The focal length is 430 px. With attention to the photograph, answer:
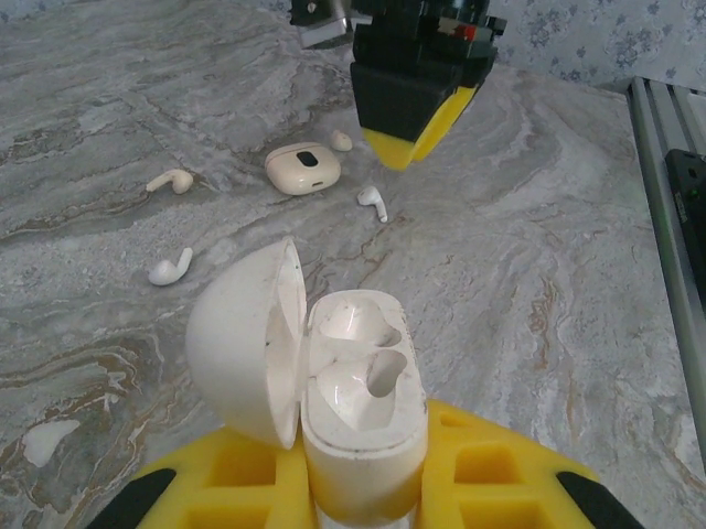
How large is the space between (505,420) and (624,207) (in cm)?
24.3

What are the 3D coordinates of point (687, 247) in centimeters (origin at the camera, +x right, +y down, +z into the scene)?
(25.5, -1.3, 32.3)

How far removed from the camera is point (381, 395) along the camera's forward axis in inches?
2.86

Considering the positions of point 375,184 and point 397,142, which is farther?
point 375,184

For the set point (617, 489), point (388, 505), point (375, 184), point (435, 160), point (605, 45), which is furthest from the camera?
point (605, 45)

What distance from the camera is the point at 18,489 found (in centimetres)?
17.3

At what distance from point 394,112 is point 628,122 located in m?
0.376

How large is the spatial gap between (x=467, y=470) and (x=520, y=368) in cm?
18.6

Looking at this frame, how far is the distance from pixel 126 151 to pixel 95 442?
23.5 centimetres

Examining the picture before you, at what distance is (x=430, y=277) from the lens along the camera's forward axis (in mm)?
279

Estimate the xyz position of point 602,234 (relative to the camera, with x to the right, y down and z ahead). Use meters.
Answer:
(0.194, -0.023, 0.330)

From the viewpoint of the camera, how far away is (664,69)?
1.736 ft

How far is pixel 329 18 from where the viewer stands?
22.8cm

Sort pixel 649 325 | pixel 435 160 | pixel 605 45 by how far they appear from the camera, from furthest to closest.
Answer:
1. pixel 605 45
2. pixel 435 160
3. pixel 649 325

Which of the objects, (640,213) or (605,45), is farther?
(605,45)

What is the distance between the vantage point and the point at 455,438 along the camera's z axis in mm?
70

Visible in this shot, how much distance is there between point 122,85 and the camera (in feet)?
1.355

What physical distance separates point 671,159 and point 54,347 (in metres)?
0.502

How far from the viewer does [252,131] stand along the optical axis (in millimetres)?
379

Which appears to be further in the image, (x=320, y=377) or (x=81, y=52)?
(x=81, y=52)

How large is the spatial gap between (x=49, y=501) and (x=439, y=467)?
0.603 feet

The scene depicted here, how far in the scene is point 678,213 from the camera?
0.350 meters

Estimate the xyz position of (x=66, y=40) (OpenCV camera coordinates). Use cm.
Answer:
(-31.1, -24.6, 46.8)
